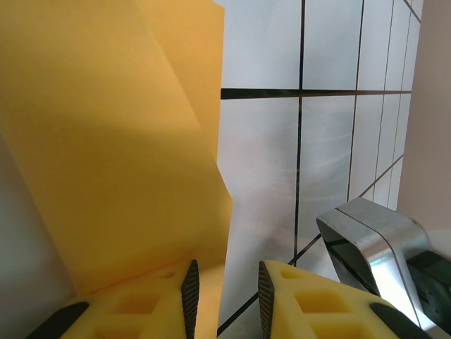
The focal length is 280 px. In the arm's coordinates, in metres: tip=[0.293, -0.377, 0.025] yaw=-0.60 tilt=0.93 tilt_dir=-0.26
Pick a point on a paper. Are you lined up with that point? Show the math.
Paper: pixel (113, 141)
Going straight down, the gripper lands at: (209, 264)
Error right in the picture: about -0.032 m
Error up in the picture: about 0.046 m
Picture right, in the arm's axes = (cos(yaw), sin(yaw)) = (cos(-0.60), sin(-0.60)) = (0.825, -0.565)
Picture up, in the arm's axes = (-sin(yaw), cos(yaw)) = (0.565, 0.825)
Move = error right * picture right + error up * picture up = -0.032 * (0.825, -0.565) + 0.046 * (0.565, 0.825) = (0.000, 0.056) m
New position = tip + move = (0.293, -0.377) + (0.000, 0.056) = (0.293, -0.321) m
Distance to move = sqrt(0.000^2 + 0.056^2) = 0.056 m
Lined up (within 0.02 m)? 0.056 >= 0.02, so no
